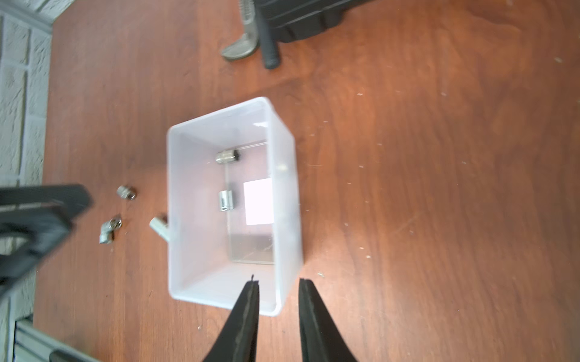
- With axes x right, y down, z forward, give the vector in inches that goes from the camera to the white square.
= (-1.0, 0.5, 8.9)
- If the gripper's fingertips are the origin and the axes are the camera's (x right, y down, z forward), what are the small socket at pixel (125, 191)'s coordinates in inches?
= (-9.7, -1.2, 9.0)
